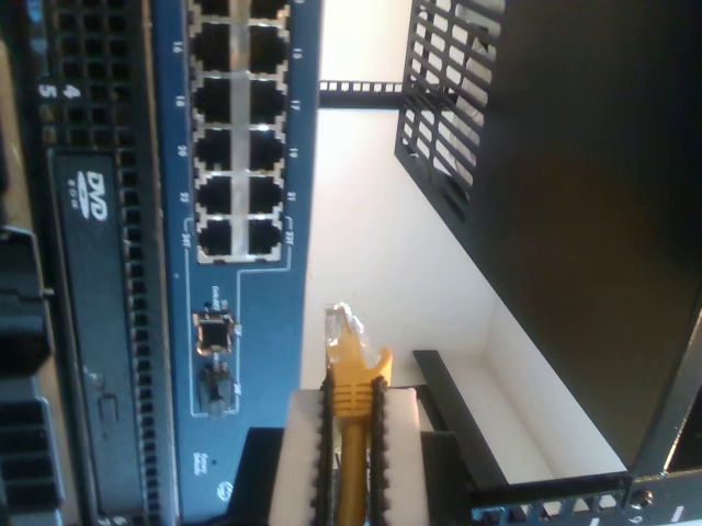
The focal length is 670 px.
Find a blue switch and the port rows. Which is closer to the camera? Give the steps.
Blue switch: pixel (263, 329), depth: about 22.9 cm
Port rows: pixel (236, 164), depth: about 19.8 cm
Comparison: 19.8 < 22.9
Answer: port rows
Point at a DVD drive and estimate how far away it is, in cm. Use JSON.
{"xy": [94, 187], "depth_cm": 17.9}
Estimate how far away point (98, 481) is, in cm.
22.8
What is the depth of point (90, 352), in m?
0.203
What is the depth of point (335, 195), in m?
2.749
